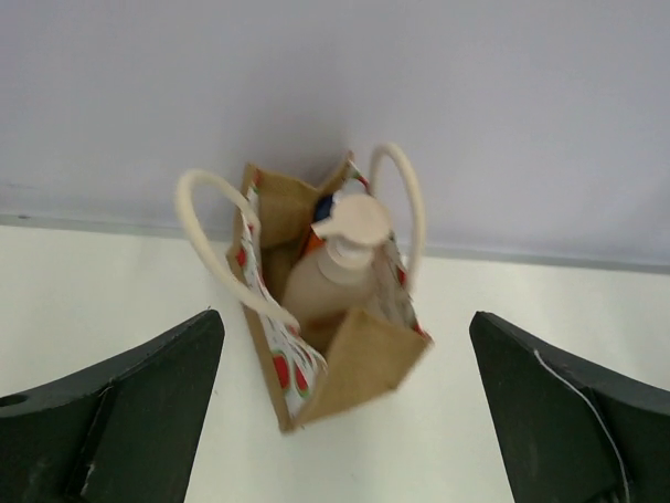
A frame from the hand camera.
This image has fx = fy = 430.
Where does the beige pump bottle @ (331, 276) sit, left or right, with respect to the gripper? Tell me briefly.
To line up with the beige pump bottle @ (331, 276), the gripper must shift left.
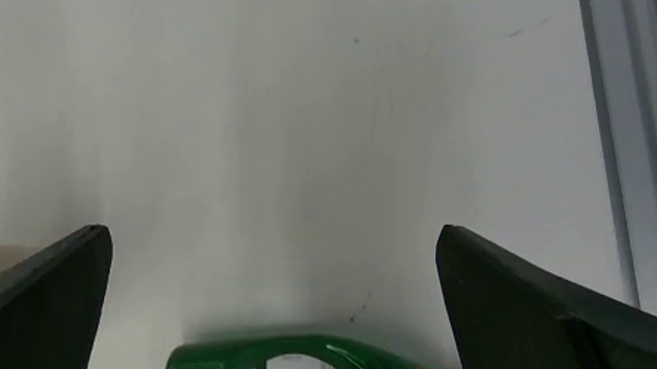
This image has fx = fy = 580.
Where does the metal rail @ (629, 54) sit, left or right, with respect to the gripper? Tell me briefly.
To line up with the metal rail @ (629, 54), the gripper must shift right.
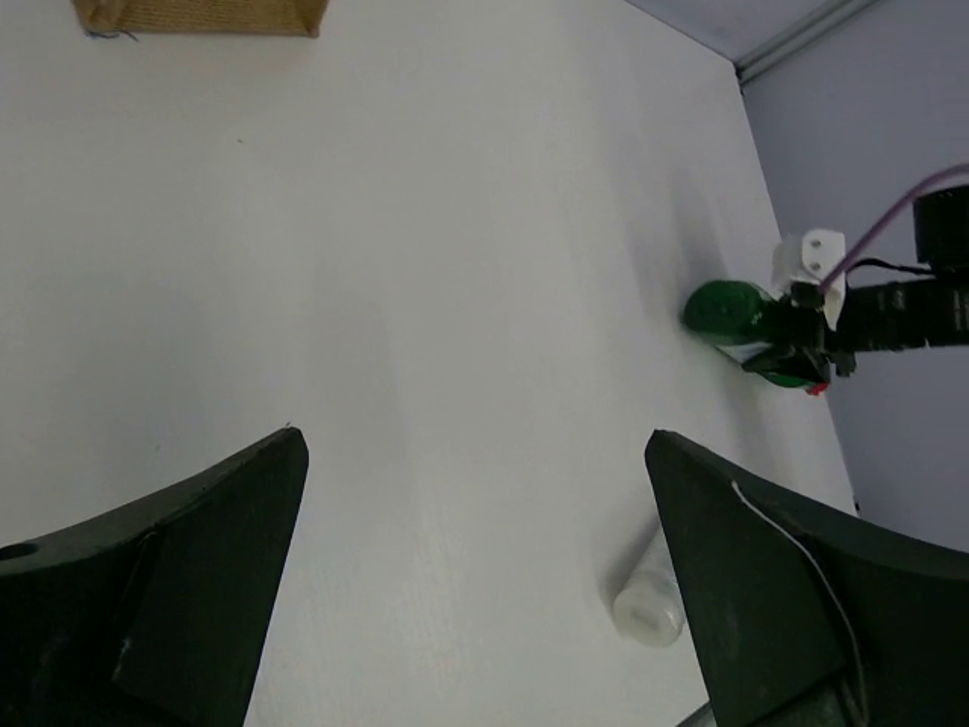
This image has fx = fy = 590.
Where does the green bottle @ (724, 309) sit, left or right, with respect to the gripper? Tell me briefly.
To line up with the green bottle @ (724, 309), the gripper must shift right.
